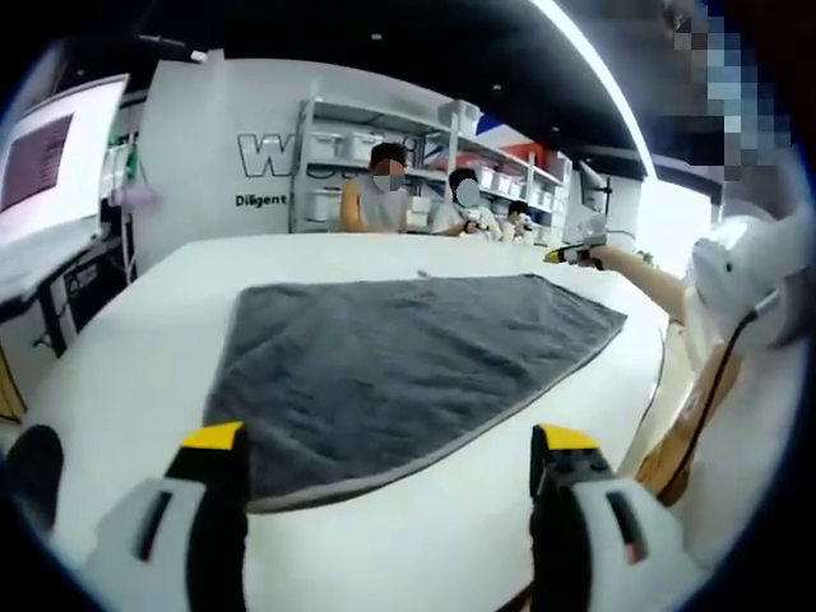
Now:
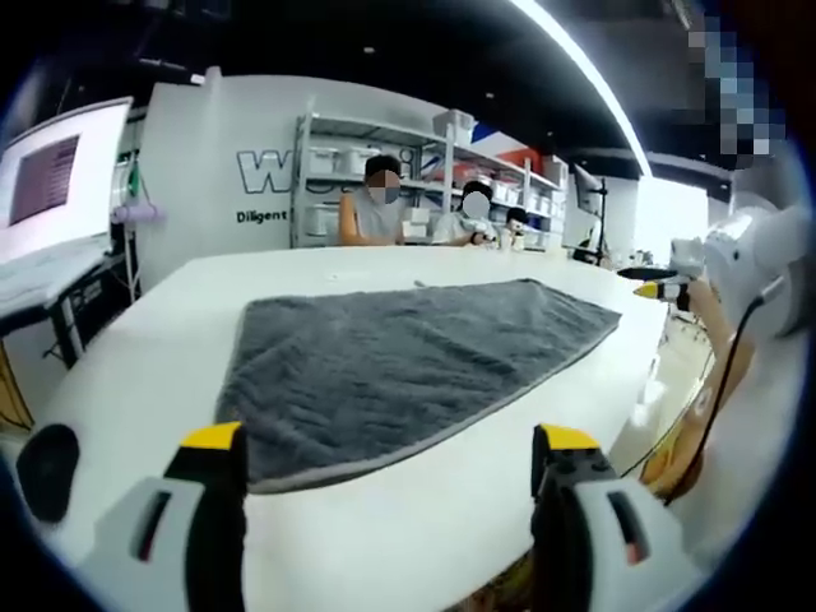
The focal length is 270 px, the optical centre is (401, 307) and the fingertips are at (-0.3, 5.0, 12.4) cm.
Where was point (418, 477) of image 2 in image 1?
[429, 493]
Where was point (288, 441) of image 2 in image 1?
[284, 450]
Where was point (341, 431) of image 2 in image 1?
[342, 439]
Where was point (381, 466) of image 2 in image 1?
[388, 481]
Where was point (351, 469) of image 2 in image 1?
[355, 486]
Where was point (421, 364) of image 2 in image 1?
[428, 362]
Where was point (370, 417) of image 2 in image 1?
[374, 423]
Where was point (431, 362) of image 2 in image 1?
[439, 361]
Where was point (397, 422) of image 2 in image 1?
[404, 430]
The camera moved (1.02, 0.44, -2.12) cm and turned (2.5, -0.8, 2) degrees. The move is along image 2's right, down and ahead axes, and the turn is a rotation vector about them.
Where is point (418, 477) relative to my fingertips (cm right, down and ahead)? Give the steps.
Same point in image 1: (429, 493)
Lens distortion: too large to triangulate
Depth ~ 13.9 cm
Right of the camera ~ 1.0 cm
Down from the camera ~ 10.2 cm
From the fingertips = (right, down, depth) - fingertips = (1.0, 10.2, 13.9) - (-0.3, 5.0, 12.4) = (1.3, 5.2, 1.5) cm
Between the fingers? no
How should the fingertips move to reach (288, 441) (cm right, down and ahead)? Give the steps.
Same point in image 1: (284, 450)
Lens distortion: too large to triangulate
Depth ~ 14.8 cm
Right of the camera ~ -7.3 cm
Down from the camera ~ 8.6 cm
From the fingertips = (right, down, depth) - fingertips = (-7.3, 8.6, 14.8) - (-0.3, 5.0, 12.4) = (-7.0, 3.6, 2.4) cm
Between the fingers? no
